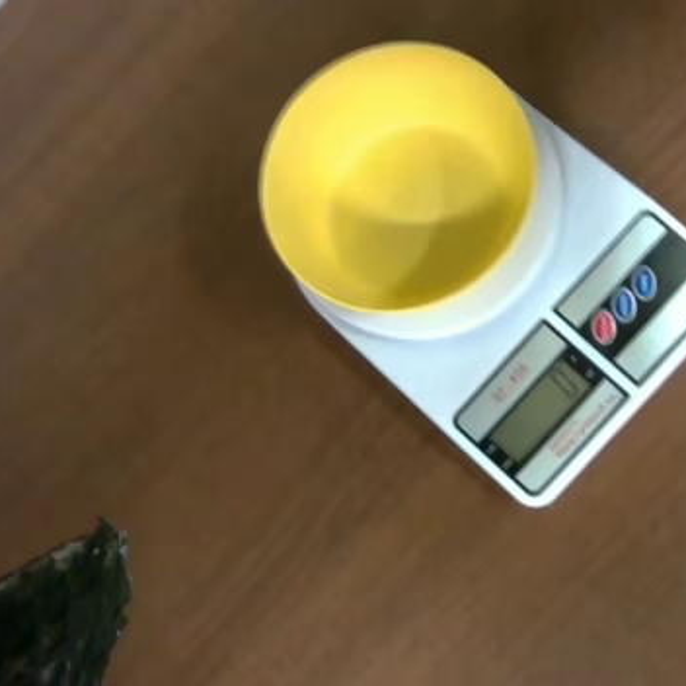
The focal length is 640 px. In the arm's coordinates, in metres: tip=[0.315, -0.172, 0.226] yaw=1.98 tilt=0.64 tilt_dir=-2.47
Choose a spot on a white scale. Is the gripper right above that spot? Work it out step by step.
White scale: pixel (531, 379)
Where the gripper would land: (514, 493)
Error right in the image ≈ 0.009 m
Error up in the image ≈ 0.055 m
Image right, in the arm's axes = (cos(yaw), sin(yaw)) = (cos(1.98), sin(1.98)) = (-0.398, 0.917)
Image up, in the arm's axes = (-sin(yaw), cos(yaw)) = (-0.917, -0.398)
Move = error right · image right + error up · image up = 0.009 · (-0.398, 0.917) + 0.055 · (-0.917, -0.398) = (-0.054, -0.014) m
Goal = tip + move = (0.315, -0.172) + (-0.054, -0.014) = (0.261, -0.186) m
Length of the move = √((-0.054)² + (-0.014)²) = 0.056 m
Lined up (within 0.02 m)? 0.056 ≥ 0.02, so no
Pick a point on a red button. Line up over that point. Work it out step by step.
Red button: pixel (605, 320)
Where the gripper would land: (514, 493)
Error right in the image ≈ 0.045 m
Error up in the image ≈ 0.083 m
Image right, in the arm's axes = (cos(yaw), sin(yaw)) = (cos(1.98), sin(1.98)) = (-0.398, 0.917)
Image up, in the arm's axes = (-sin(yaw), cos(yaw)) = (-0.917, -0.398)
Move = error right · image right + error up · image up = 0.045 · (-0.398, 0.917) + 0.083 · (-0.917, -0.398) = (-0.094, 0.008) m
Goal = tip + move = (0.315, -0.172) + (-0.094, 0.008) = (0.221, -0.164) m
Length of the move = √((-0.094)² + 0.008²) = 0.094 m
Already lined up (within 0.02 m)? 0.094 ≥ 0.02, so no
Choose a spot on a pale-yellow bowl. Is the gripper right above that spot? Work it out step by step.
Pale-yellow bowl: pixel (400, 152)
Where the gripper would land: (514, 493)
Error right in the image ≈ -0.052 m
Error up in the image ≈ 0.165 m
Image right, in the arm's axes = (cos(yaw), sin(yaw)) = (cos(1.98), sin(1.98)) = (-0.398, 0.917)
Image up, in the arm's axes = (-sin(yaw), cos(yaw)) = (-0.917, -0.398)
Move = error right · image right + error up · image up = -0.052 · (-0.398, 0.917) + 0.165 · (-0.917, -0.398) = (-0.131, -0.113) m
Goal = tip + move = (0.315, -0.172) + (-0.131, -0.113) = (0.184, -0.285) m
Length of the move = √((-0.131)² + (-0.113)²) = 0.173 m
Lined up (within 0.02 m)? 0.173 ≥ 0.02, so no
